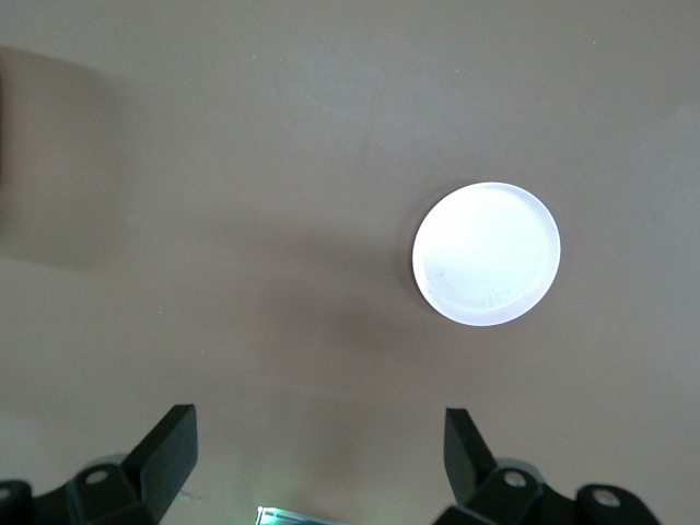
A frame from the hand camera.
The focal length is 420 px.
distance, fingertips to the white plate at pixel [487, 248]: 43 centimeters.
